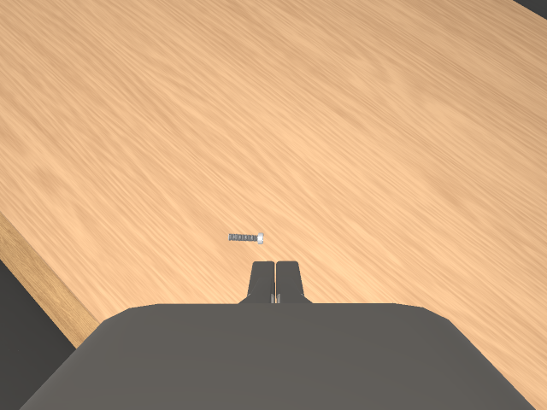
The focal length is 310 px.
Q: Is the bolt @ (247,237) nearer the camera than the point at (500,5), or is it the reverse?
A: The bolt @ (247,237).
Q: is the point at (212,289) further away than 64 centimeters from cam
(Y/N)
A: N.
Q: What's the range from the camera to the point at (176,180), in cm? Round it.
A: 36 centimeters.
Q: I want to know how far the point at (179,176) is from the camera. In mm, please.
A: 366 millimeters.
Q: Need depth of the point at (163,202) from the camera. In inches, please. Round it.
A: 14 inches.
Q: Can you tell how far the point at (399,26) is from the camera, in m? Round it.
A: 0.44 meters.
